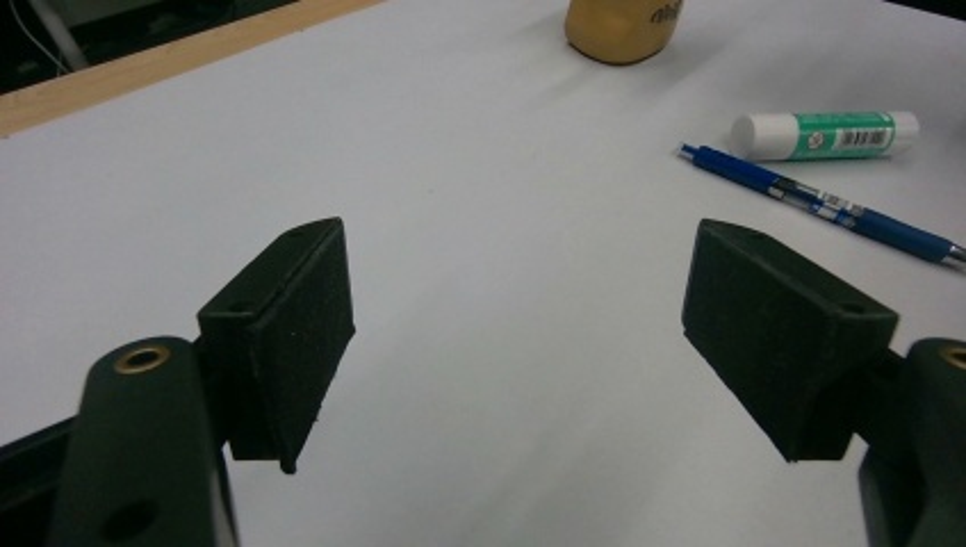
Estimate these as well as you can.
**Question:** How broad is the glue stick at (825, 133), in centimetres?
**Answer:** Somewhere near 2.4 cm.

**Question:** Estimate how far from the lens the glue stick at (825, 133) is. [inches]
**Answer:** That's 10.6 in.

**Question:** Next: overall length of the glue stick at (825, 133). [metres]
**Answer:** Looks like 0.100 m.

